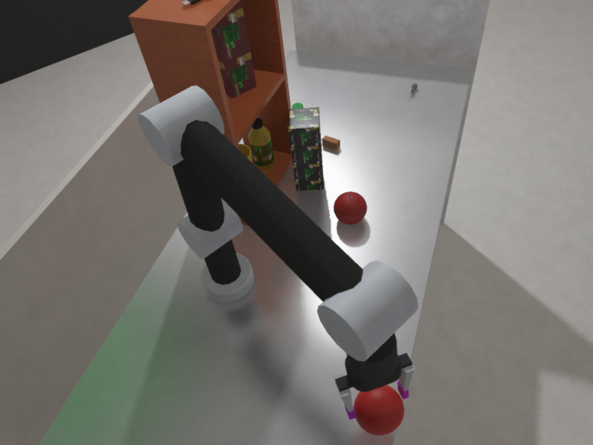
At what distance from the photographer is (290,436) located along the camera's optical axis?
34.47 inches

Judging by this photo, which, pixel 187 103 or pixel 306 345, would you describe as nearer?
pixel 187 103

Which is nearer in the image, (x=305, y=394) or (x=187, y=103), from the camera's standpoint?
(x=187, y=103)

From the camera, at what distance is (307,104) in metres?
1.517

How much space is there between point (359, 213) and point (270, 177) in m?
0.286

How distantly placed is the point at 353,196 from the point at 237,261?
1.029 feet

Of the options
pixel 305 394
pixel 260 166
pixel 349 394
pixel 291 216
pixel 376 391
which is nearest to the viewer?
pixel 291 216

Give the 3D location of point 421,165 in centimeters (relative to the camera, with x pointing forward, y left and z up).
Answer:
(129.5, -33.2, 15.3)

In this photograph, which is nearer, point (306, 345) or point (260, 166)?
point (306, 345)

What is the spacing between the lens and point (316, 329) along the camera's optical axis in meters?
1.009

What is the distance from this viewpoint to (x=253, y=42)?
3.688ft

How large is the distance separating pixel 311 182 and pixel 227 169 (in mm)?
586

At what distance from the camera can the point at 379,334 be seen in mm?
586

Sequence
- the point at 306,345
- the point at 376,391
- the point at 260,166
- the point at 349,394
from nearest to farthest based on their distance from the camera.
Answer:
the point at 349,394 → the point at 376,391 → the point at 306,345 → the point at 260,166

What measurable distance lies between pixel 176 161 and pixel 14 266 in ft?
1.853

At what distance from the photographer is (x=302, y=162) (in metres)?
1.197

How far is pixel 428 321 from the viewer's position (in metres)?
1.951

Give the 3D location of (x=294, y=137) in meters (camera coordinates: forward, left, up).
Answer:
(1.139, 0.004, 0.198)

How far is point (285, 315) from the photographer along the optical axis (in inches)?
40.83

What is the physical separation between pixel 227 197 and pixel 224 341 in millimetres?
434

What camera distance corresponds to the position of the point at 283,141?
132.4cm

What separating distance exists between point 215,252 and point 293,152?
1.118 ft

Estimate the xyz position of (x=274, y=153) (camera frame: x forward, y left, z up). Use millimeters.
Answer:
(1357, 61, 191)
